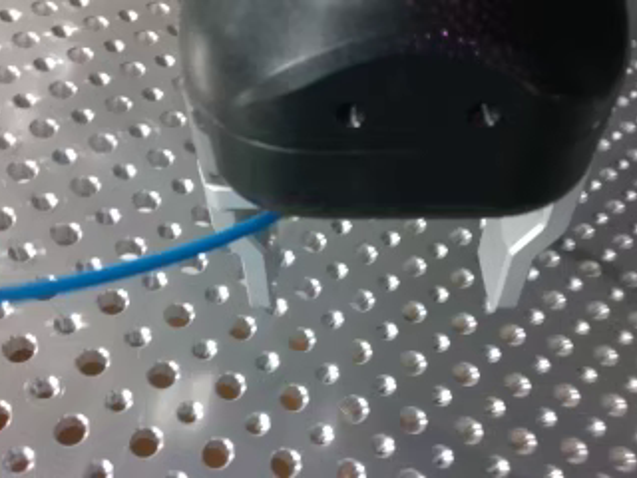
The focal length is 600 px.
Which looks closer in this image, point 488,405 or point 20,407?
point 20,407

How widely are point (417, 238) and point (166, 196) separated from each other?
94mm

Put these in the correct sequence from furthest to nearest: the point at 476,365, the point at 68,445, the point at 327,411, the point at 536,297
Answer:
the point at 536,297, the point at 476,365, the point at 327,411, the point at 68,445

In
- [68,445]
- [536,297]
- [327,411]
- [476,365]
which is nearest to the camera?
[68,445]

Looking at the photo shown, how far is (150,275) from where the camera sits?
7.65 inches

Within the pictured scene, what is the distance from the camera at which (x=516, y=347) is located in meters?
0.21

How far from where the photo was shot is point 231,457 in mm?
169

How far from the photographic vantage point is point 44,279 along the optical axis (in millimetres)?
183

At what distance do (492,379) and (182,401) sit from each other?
0.10 m

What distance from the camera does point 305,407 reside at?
183mm

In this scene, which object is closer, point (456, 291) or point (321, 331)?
point (321, 331)

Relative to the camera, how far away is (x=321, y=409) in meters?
0.18

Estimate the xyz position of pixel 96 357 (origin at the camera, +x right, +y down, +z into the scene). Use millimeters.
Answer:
(-65, 35, 178)

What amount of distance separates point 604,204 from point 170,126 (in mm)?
190

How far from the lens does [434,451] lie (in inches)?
7.32

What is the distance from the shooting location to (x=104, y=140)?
0.720ft

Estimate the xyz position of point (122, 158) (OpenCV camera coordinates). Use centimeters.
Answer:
(-6.9, -2.8, 21.6)

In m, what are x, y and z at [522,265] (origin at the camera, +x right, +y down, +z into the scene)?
(0.053, 0.007, 0.155)

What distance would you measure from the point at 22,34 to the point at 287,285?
0.451 ft

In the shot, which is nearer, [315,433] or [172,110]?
[315,433]

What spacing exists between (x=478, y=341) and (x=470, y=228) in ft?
0.16

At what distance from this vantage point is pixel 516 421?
0.20m

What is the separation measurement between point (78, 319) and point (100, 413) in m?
0.03
